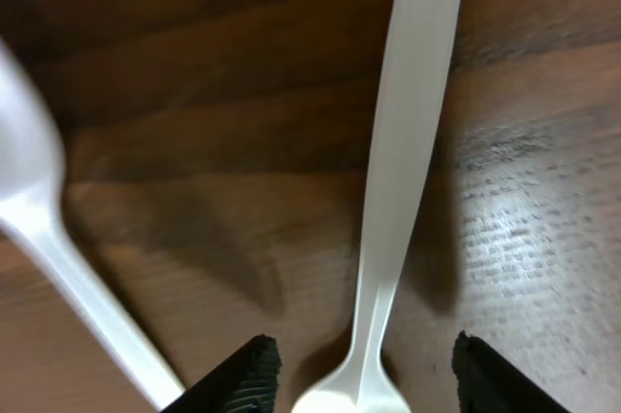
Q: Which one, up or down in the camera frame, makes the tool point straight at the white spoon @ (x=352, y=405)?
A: down
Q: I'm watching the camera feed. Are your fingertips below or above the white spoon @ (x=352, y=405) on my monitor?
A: above
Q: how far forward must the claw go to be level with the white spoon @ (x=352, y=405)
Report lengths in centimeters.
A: around 0.6 cm
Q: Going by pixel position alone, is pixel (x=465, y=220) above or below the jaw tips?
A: above
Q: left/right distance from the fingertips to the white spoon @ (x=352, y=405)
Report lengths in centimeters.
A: 0.2 cm left
